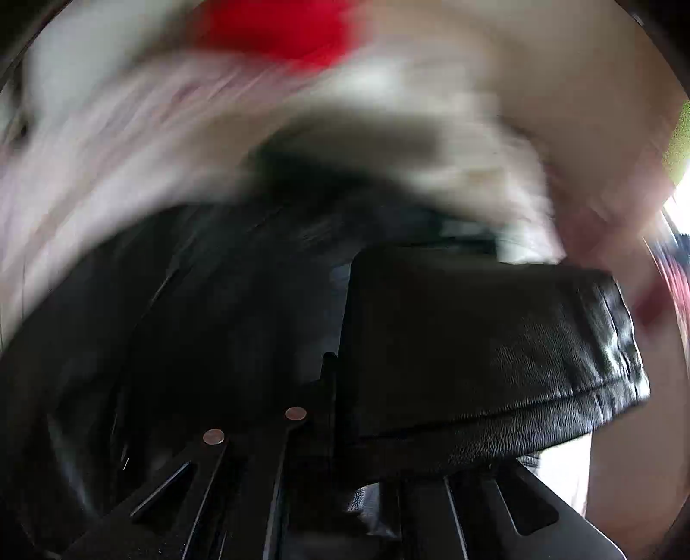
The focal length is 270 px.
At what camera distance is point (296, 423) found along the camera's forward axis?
0.076m

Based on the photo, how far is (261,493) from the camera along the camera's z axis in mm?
49

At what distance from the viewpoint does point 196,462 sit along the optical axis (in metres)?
0.056

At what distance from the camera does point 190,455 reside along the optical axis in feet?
0.192

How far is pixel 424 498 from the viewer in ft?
0.156

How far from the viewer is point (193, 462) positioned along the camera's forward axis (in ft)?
0.185

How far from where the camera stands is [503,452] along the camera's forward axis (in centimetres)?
5.2
